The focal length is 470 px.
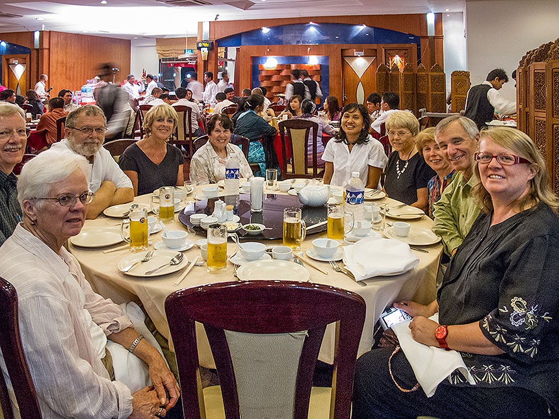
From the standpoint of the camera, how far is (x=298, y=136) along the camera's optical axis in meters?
5.02

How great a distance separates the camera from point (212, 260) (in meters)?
1.73

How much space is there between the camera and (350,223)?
2100 mm

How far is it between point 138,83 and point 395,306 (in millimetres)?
15375

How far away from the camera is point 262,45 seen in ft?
44.2

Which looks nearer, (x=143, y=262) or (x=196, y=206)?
(x=143, y=262)

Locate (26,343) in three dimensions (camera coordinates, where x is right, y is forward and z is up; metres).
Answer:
(-0.62, 1.14, -0.33)

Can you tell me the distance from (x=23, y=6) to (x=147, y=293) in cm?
1161

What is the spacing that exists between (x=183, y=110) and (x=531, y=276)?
5.97 metres

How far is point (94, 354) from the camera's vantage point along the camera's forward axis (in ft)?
4.51

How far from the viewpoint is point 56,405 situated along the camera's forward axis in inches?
47.6

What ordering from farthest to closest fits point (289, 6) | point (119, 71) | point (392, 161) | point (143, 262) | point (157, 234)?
point (119, 71), point (289, 6), point (392, 161), point (157, 234), point (143, 262)

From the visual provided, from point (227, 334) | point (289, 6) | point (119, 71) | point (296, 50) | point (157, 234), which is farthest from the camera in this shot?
point (119, 71)

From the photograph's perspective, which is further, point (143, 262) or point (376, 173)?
point (376, 173)

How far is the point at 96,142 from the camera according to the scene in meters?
2.82

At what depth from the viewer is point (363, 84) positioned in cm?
1334

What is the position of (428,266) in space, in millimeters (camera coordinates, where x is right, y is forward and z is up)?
(581, 1842, -224)

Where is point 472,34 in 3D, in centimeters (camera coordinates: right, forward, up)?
(415, 1012, 376)

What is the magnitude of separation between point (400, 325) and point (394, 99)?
549 cm

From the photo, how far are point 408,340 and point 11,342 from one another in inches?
45.2

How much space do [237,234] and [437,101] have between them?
8182mm

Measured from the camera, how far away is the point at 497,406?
1.37m

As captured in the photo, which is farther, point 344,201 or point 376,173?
point 376,173
